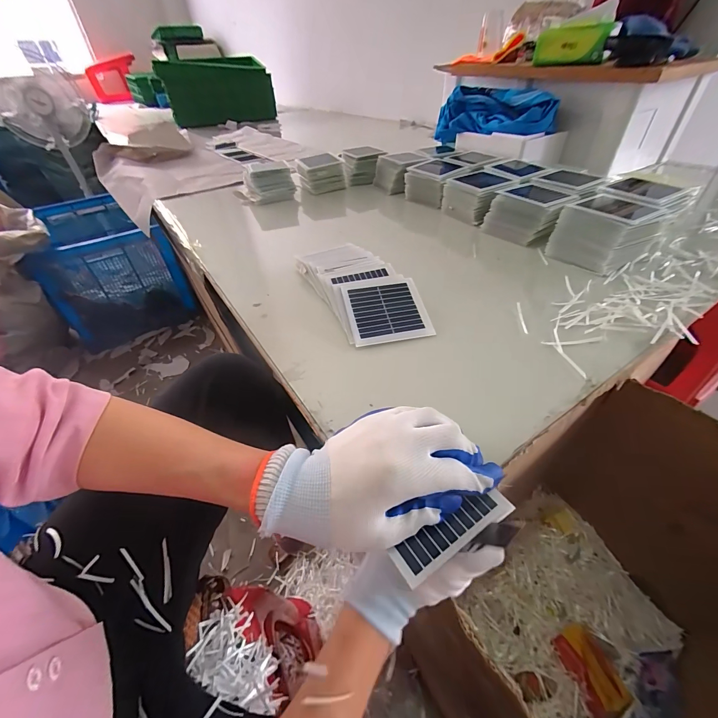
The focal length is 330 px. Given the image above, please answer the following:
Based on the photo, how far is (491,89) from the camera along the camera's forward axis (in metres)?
0.801

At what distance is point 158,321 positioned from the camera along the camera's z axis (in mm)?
1712

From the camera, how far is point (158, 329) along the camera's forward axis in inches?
67.17

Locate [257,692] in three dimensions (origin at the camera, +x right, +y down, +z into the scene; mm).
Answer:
(-111, 365, 363)

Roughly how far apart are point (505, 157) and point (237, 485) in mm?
835

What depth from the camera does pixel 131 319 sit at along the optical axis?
5.416ft

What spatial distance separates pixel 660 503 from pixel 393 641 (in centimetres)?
76.1

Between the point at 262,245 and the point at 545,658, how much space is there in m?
1.145

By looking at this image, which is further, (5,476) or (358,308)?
(358,308)

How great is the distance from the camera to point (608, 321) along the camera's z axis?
389 mm

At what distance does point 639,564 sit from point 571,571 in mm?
152

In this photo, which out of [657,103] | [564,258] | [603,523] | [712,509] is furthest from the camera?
[603,523]

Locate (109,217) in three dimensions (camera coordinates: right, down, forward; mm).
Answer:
(-1581, -895, 2099)

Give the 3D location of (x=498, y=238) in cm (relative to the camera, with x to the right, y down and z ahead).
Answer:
(24.6, -21.3, 58.5)

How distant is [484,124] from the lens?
797 millimetres

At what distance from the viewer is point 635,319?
0.389m

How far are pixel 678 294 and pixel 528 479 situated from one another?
67.7 cm

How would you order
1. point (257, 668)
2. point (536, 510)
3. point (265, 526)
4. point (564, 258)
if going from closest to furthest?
point (265, 526) → point (257, 668) → point (564, 258) → point (536, 510)

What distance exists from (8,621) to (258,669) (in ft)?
0.949

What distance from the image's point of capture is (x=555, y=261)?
0.511 m

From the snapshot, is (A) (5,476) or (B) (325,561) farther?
(B) (325,561)

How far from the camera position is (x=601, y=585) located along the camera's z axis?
0.789 m

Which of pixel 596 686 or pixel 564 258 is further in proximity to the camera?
pixel 596 686
